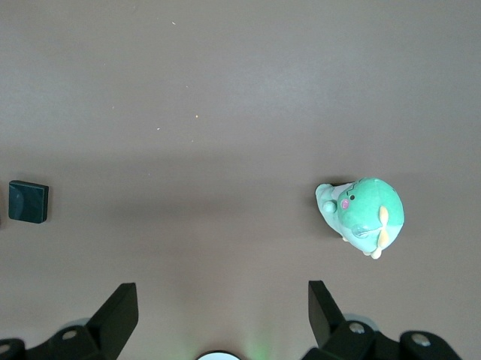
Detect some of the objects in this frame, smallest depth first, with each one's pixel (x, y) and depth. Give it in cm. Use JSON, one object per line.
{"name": "teal plush toy", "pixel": [367, 213], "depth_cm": 44.8}
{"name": "dark green box", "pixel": [28, 202], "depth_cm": 60.2}

